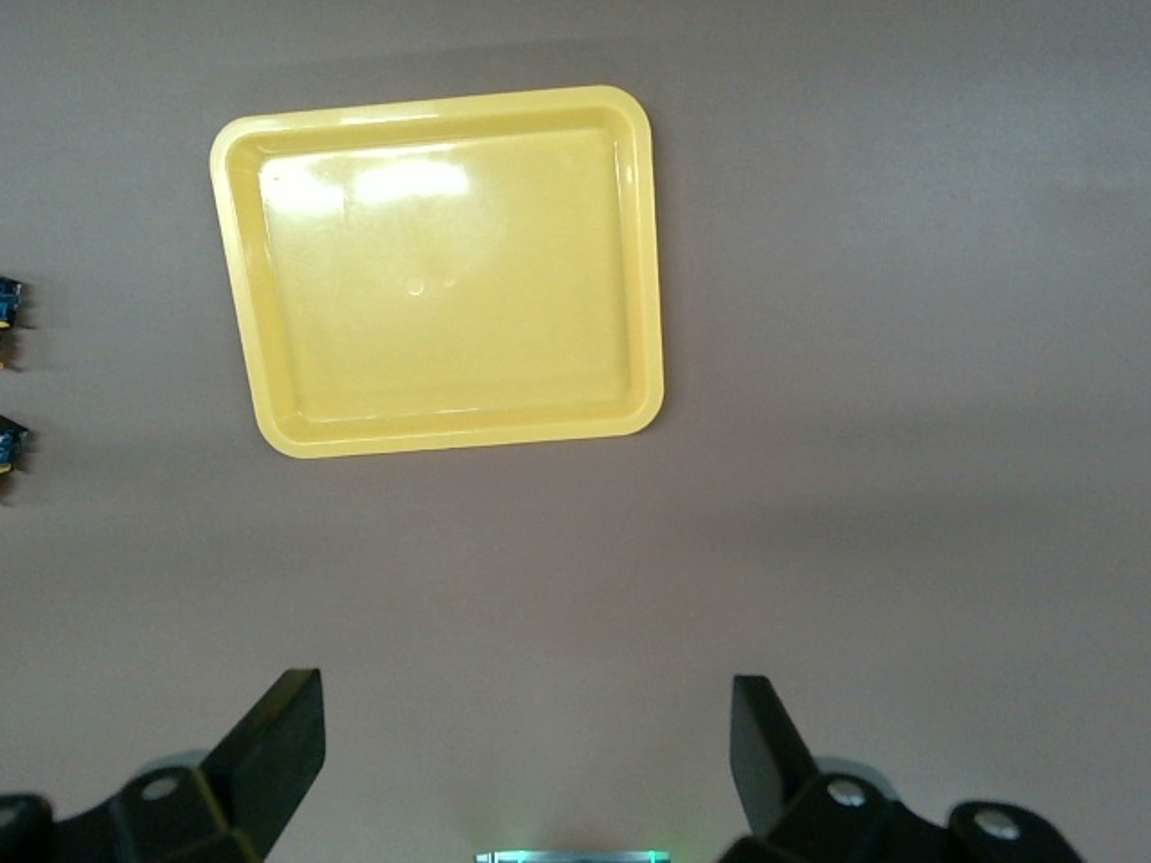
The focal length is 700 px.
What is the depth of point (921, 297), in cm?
56.8
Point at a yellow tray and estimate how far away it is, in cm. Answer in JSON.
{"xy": [441, 261], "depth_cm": 56.7}
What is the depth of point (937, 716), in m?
0.656
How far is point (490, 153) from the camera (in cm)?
54.8
